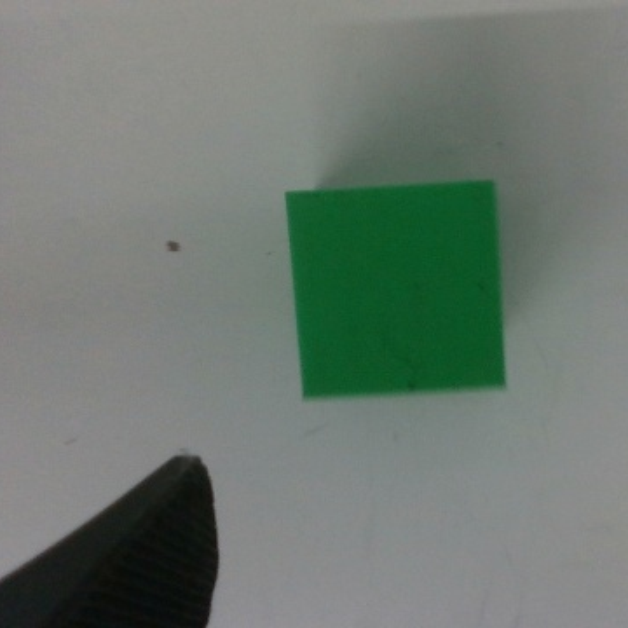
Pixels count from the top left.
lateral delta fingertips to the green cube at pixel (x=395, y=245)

10 mm to the left.

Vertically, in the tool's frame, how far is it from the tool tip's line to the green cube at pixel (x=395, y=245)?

22 mm up.

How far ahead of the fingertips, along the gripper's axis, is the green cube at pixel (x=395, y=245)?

About 76 mm.

